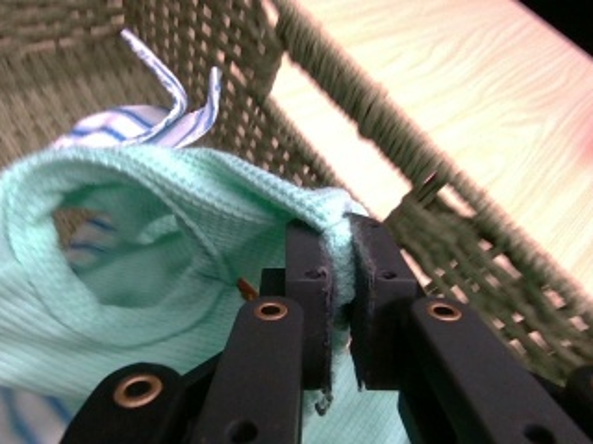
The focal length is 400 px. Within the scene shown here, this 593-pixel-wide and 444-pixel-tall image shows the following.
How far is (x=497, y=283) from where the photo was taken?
0.135 meters

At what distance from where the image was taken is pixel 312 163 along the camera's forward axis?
0.607 ft

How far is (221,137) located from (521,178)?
0.854 ft

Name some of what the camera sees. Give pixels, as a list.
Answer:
- blue-striped white cloth (154, 119)

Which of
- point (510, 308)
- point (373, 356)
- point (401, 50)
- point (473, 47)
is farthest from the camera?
point (473, 47)

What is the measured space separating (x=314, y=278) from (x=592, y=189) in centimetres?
39.7

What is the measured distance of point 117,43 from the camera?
279 mm

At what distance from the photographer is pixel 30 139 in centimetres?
22.2

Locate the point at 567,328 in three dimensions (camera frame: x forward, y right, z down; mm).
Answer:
(122, 83, 33)

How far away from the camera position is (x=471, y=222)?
0.133m

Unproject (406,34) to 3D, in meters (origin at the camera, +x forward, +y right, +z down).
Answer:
(0.421, 0.116, -0.197)

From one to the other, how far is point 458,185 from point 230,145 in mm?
143

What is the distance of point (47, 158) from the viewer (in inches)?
4.35

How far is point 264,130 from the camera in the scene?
202 millimetres

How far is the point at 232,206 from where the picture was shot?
113 mm

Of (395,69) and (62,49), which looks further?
(395,69)

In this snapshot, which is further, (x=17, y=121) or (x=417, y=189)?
(x=17, y=121)
